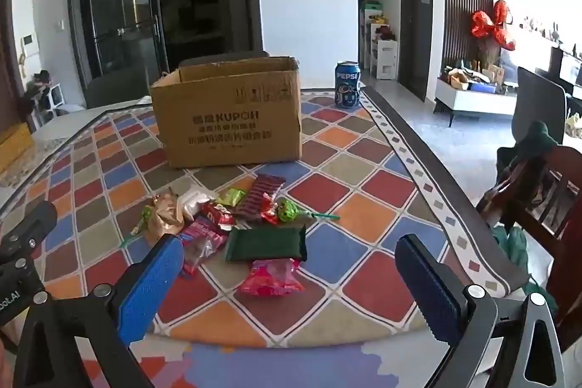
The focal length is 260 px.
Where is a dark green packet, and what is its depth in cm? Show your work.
Position in the image: (268, 241)
Opposite edges: (226, 243), (305, 243)
Size in the image = 305 - 226 = 79 px
Physical size ≈ 8.7 cm
Distance from the camera = focal length * physical size / size in the image = 260 * 8.7 / 79 = 28.6 cm
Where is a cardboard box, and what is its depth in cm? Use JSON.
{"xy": [235, 113], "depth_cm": 36.9}
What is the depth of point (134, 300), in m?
0.06
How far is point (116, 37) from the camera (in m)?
1.51
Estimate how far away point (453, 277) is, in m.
0.07
